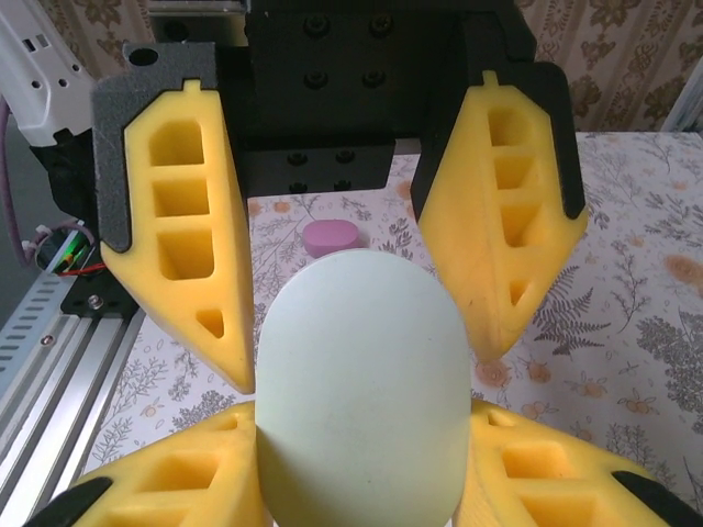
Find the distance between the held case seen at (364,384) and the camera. about 3.0 inches
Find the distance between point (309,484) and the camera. about 3.0 inches
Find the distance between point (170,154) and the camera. about 3.8 inches
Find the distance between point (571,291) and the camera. about 16.7 inches
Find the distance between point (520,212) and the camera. about 3.9 inches
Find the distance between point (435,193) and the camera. about 5.0 inches
